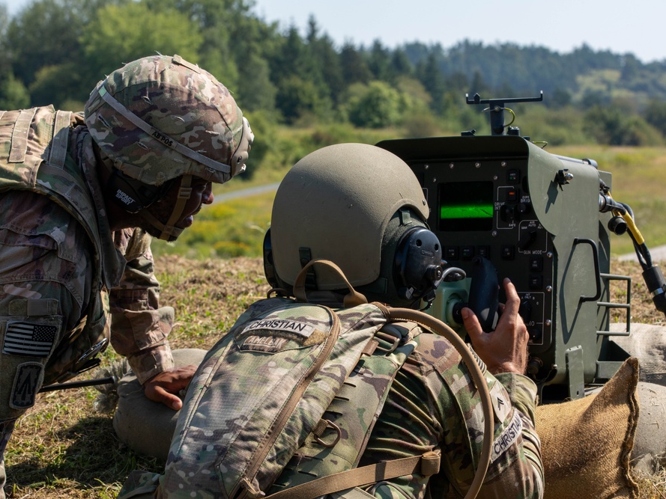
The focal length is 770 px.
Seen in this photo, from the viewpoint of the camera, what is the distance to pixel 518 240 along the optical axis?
13.5 ft

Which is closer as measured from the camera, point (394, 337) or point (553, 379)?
point (394, 337)

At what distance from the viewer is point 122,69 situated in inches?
134

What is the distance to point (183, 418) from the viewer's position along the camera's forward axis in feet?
7.52

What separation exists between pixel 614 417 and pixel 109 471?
9.06 feet

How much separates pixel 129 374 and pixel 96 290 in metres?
1.74

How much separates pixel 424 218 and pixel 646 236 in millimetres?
20691

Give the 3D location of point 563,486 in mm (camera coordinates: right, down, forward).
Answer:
(1083, 1115, 3623)

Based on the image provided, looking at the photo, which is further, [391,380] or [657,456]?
[657,456]

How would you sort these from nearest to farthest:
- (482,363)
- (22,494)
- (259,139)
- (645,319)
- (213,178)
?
(482,363)
(213,178)
(22,494)
(645,319)
(259,139)

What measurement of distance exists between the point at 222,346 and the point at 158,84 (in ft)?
4.43

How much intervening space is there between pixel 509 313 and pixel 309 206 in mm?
931

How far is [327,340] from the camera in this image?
2342mm

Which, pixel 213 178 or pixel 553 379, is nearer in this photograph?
pixel 213 178

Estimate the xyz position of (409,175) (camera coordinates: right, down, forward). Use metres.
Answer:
(0.29, -0.28, 2.90)

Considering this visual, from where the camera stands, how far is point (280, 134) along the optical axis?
234 feet

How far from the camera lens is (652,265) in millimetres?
4604

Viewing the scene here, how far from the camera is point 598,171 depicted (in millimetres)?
4806

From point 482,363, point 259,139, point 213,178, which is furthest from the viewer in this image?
point 259,139

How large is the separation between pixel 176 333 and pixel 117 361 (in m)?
1.00

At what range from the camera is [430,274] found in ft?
8.94

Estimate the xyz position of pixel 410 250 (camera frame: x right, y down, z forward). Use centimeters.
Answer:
(27, 0, 271)

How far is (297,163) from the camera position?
2904 millimetres
